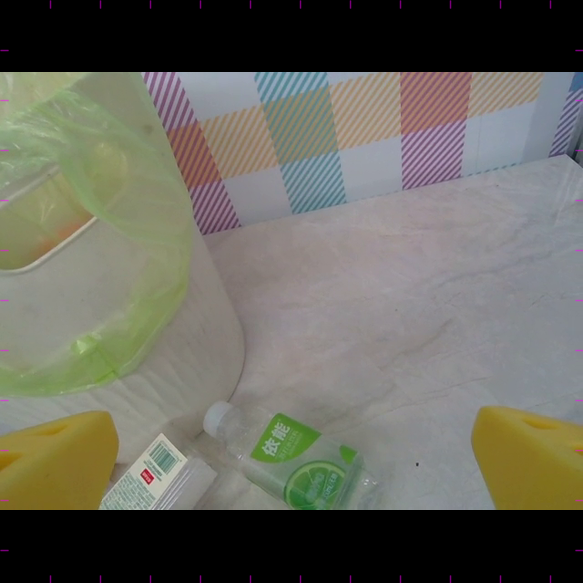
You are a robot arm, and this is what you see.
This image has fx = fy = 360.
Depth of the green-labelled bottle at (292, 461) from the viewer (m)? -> 0.265 m
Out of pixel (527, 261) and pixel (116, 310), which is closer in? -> Pixel (116, 310)
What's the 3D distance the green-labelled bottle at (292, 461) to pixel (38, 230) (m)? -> 0.220 m
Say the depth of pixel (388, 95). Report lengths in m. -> 0.454 m
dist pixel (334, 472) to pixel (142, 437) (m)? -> 0.169 m
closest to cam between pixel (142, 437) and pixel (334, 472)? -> Pixel (334, 472)
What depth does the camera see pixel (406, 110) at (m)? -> 0.469 m
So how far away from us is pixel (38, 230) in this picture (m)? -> 0.173 m
